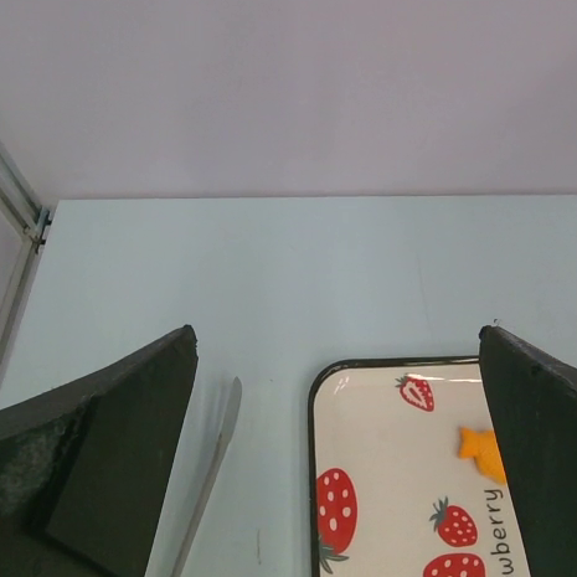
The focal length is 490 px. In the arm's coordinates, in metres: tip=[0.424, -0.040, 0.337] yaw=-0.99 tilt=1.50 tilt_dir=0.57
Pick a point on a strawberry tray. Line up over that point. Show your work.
Strawberry tray: at (400, 508)
Where the gripper would land: (318, 517)
Offset right in the image ≈ 0.071 m
Offset up in the image ≈ 0.010 m
Image right, in the arm's axes = (cos(yaw), sin(yaw)) = (cos(-0.99), sin(-0.99)) = (0.549, -0.836)
Image up, in the arm's axes = (-sin(yaw), cos(yaw)) = (0.836, 0.549)
Move = offset right × image right + offset up × image up = 0.071 × (0.549, -0.836) + 0.010 × (0.836, 0.549) = (0.047, -0.054) m
Target = tip + move = (0.424, -0.040) + (0.047, -0.054) = (0.471, -0.094) m
Length of the move = √(0.047² + (-0.054)²) = 0.072 m
Lined up to begin with (within 0.02 m)? 0.072 ≥ 0.02, so no
